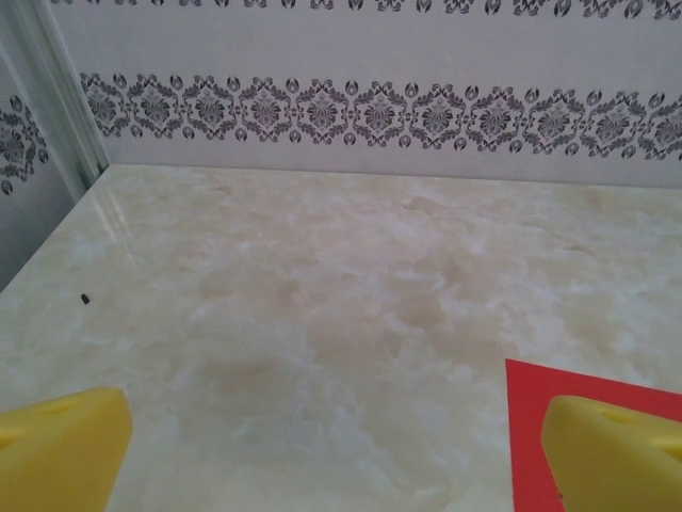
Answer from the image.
Let me know the depth of pixel [587, 193]. Answer in centimetres.
It's 45.5cm away.
pixel [367, 394] vs pixel [400, 73], which is further away
That would be pixel [400, 73].
i need the depth for pixel [489, 309]
Answer in centimetres.
The depth is 33.7cm.
